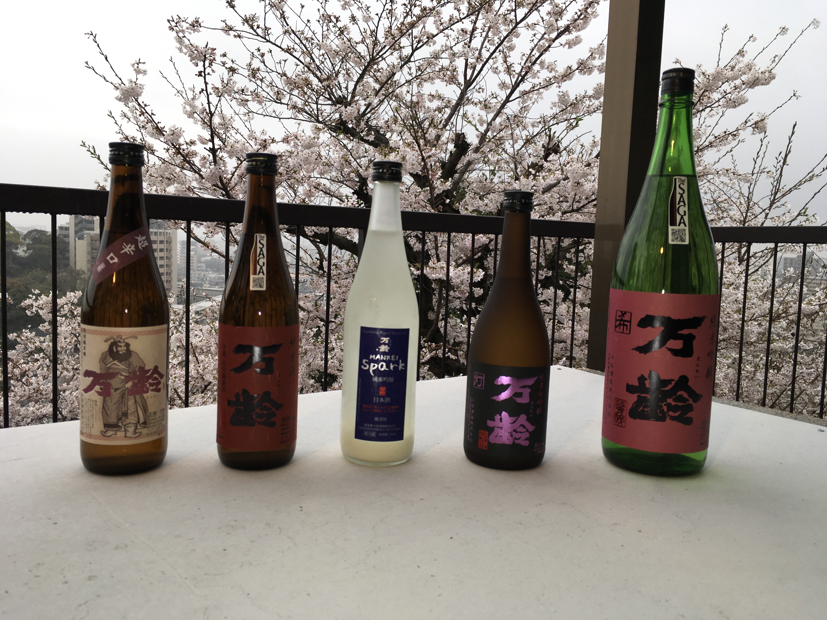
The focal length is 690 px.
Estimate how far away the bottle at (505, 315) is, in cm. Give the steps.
Edge pixels: (519, 190), (502, 469)
Actual size ≈ 28.8 cm
Size in the image = √((519 − 502)² + (469 − 190)²) = 280 px
Depth = focal length × actual size ÷ size in the image = 690 × 28.8 ÷ 280 = 71.0 cm
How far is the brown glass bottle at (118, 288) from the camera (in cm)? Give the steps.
Edge pixels: (128, 141), (122, 474)
Actual size ≈ 31.1 cm
Size in the image = √((128 − 122)² + (474 − 141)²) = 333 px
Depth = focal length × actual size ÷ size in the image = 690 × 31.1 ÷ 333 = 64.4 cm
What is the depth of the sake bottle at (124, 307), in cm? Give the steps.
Edge pixels: (124, 142), (124, 474)
Actual size ≈ 31.0 cm
Size in the image = 474 − 142 = 332 px
Depth = focal length × actual size ÷ size in the image = 690 × 31.0 ÷ 332 = 64.4 cm
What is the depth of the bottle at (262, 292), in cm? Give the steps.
Edge pixels: (262, 152), (256, 469)
Actual size ≈ 30.9 cm
Size in the image = √((262 − 256)² + (469 − 152)²) = 317 px
Depth = focal length × actual size ÷ size in the image = 690 × 30.9 ÷ 317 = 67.3 cm
